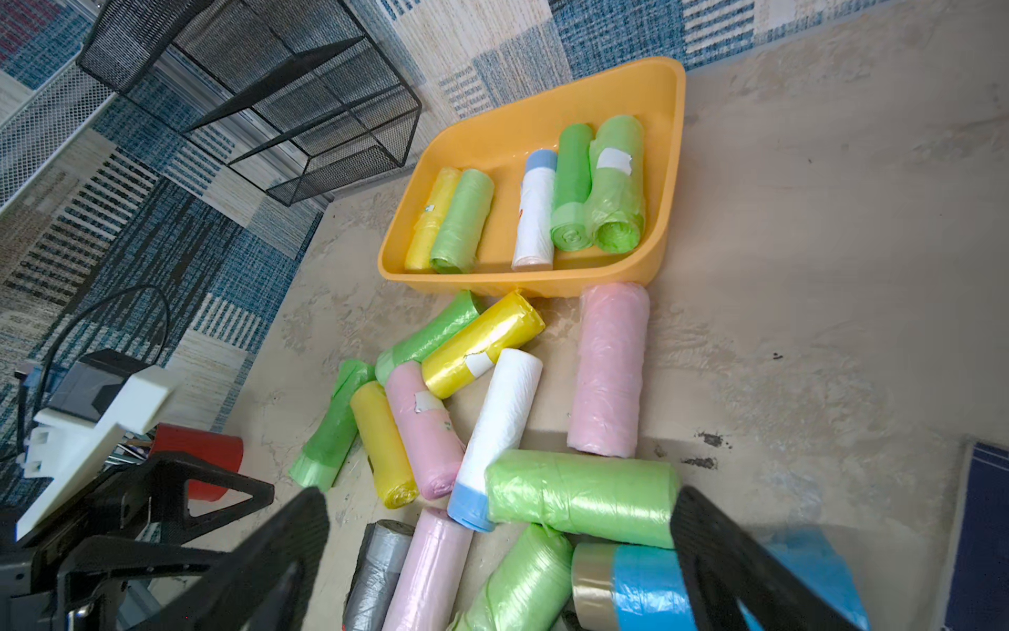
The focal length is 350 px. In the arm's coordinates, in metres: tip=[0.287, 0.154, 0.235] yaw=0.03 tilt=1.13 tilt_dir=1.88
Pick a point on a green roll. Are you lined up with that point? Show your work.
Green roll: at (611, 498)
Spot straight below the gripper: (642, 547)
Offset right in the image ≈ -0.012 m
Offset up in the image ≈ 0.026 m
Image right, in the arm's axes = (cos(yaw), sin(yaw)) = (cos(0.03), sin(0.03)) = (1.000, 0.030)
Image up, in the arm's axes = (-sin(yaw), cos(yaw)) = (-0.030, 1.000)
Move = offset right × image right + offset up × image up = -0.012 × (1.000, 0.030) + 0.026 × (-0.030, 1.000) = (-0.013, 0.026) m
New position = tip + move = (0.287, 0.154) + (-0.013, 0.026) = (0.274, 0.180) m
Length of the move = √((-0.013)² + 0.026²) = 0.029 m
Lined up (within 0.02 m)? 0.029 ≥ 0.02, so no
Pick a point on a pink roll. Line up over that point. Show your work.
Pink roll: at (615, 305)
Spot straight below the gripper: (642, 547)
Offset right in the image ≈ 0.015 m, ignoring height (the point only appears left of the landing spot because of the viewpoint)
Offset up in the image ≈ 0.161 m
Image right, in the arm's axes = (cos(yaw), sin(yaw)) = (cos(0.03), sin(0.03)) = (1.000, 0.030)
Image up, in the arm's axes = (-sin(yaw), cos(yaw)) = (-0.030, 1.000)
Move = offset right × image right + offset up × image up = 0.015 × (1.000, 0.030) + 0.161 × (-0.030, 1.000) = (0.010, 0.161) m
New position = tip + move = (0.287, 0.154) + (0.010, 0.161) = (0.297, 0.315) m
Length of the move = √(0.010² + 0.161²) = 0.161 m
Lined up to begin with (within 0.02 m)? 0.161 ≥ 0.02, so no
